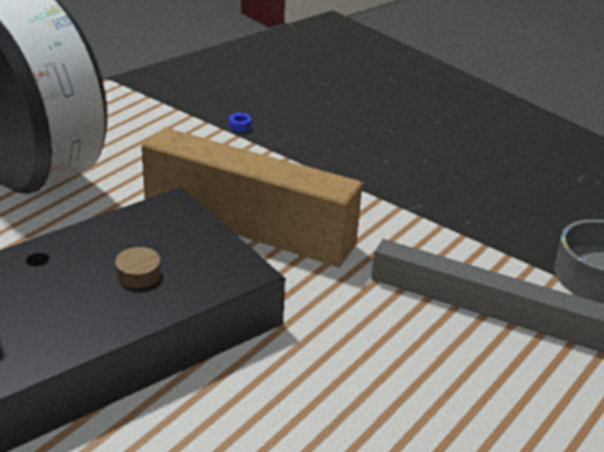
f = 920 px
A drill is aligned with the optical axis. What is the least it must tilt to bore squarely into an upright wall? around 35°
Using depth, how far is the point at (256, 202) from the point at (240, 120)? around 10 cm
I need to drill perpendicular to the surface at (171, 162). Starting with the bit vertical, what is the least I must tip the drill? around 89°
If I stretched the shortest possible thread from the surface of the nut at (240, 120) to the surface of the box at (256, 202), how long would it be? around 6 cm
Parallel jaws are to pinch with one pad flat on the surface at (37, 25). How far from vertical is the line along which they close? around 33°
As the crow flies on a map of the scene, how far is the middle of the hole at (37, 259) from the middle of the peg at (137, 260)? around 4 cm
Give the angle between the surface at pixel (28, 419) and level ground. around 90°
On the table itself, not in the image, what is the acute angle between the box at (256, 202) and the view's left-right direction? around 25°
